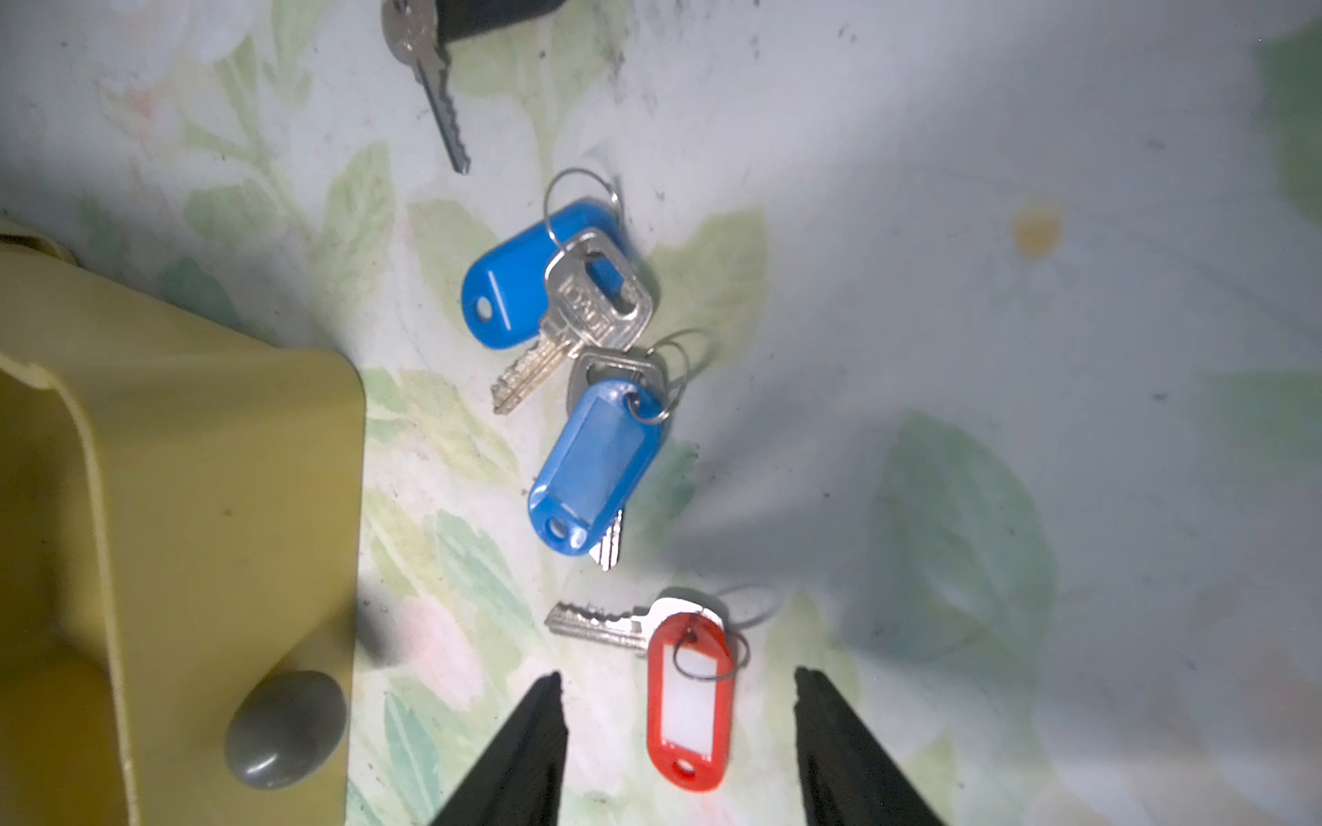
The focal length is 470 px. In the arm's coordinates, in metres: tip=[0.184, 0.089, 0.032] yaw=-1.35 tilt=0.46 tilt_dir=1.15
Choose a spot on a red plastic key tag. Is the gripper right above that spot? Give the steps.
Red plastic key tag: at (690, 703)
Where the gripper would land: (700, 633)
Gap right in the picture ≈ -0.002 m
Gap up in the picture ≈ -0.020 m
Picture right, in the arm's axes = (cos(yaw), sin(yaw)) = (cos(-1.35), sin(-1.35)) = (0.219, -0.976)
Picture up, in the arm's axes = (-sin(yaw), cos(yaw)) = (0.976, 0.219)
Move = gap right × picture right + gap up × picture up = -0.002 × (0.219, -0.976) + (-0.020) × (0.976, 0.219) = (-0.020, -0.002) m
New position = tip + move = (0.184, 0.089) + (-0.020, -0.002) = (0.164, 0.087) m
Distance to move = √((-0.020)² + (-0.002)²) = 0.02010 m
Lined up (within 0.02 m)? 0.02010 ≥ 0.02, so no
